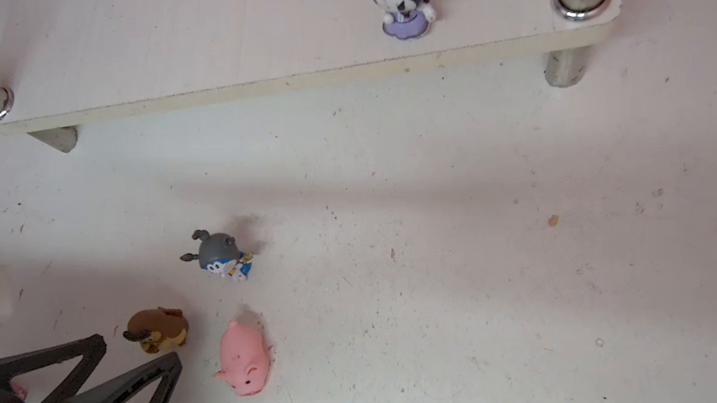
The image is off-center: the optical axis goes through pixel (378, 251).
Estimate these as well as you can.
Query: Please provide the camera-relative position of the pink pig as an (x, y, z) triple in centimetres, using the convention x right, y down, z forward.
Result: (-8.7, 6.5, 30.0)
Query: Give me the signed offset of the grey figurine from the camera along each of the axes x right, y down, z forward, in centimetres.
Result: (-10.5, 0.5, 30.8)
